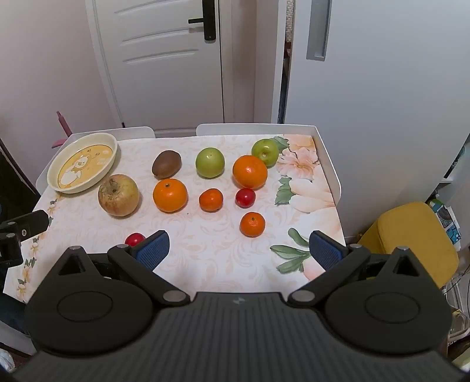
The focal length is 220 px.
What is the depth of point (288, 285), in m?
0.27
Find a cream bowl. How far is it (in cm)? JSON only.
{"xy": [97, 138], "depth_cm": 47.9}
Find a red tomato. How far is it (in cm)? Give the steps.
Location: (245, 197)
Opposite edges: (235, 198), (255, 198)
Size in the image = 255 - 235 = 20 px
Real size ≈ 3.2 cm
Distance = focal length · real size / size in the image = 220 · 3.2 / 20 = 35.2 cm
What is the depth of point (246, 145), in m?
0.48
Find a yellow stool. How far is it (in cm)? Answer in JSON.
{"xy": [411, 224], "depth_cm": 66.0}
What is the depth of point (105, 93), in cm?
122.7
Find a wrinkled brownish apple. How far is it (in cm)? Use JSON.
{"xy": [118, 194], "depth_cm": 31.2}
